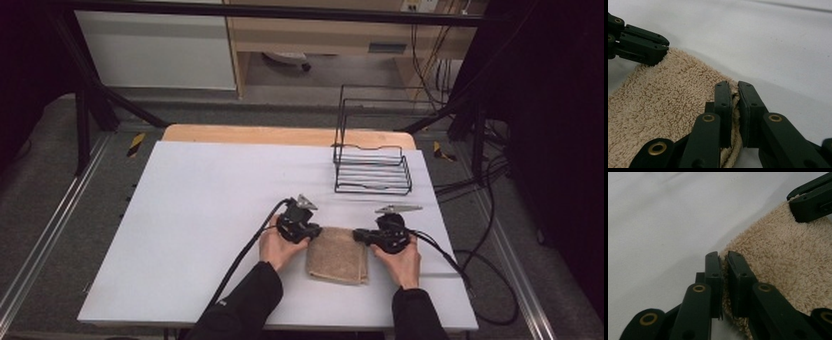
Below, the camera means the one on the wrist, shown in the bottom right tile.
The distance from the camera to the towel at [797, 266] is 10.5 centimeters.
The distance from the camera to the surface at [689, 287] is 6.6 centimeters.
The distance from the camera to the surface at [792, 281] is 10.0 centimeters.
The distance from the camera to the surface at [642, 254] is 10.8 centimeters.
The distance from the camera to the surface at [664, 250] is 11.4 centimeters.
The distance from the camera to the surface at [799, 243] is 11.5 centimeters.
